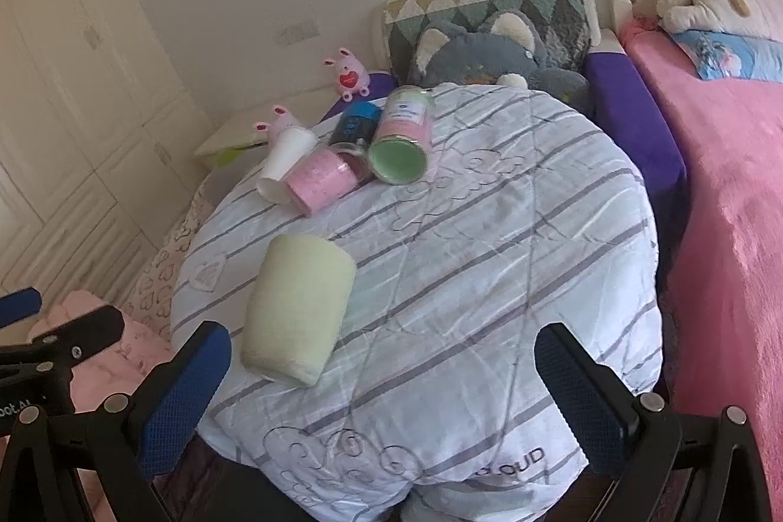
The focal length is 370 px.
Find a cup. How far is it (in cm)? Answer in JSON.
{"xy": [288, 160], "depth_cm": 45.2}
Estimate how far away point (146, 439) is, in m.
0.057
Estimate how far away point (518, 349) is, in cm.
22.2
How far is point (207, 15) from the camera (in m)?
1.530
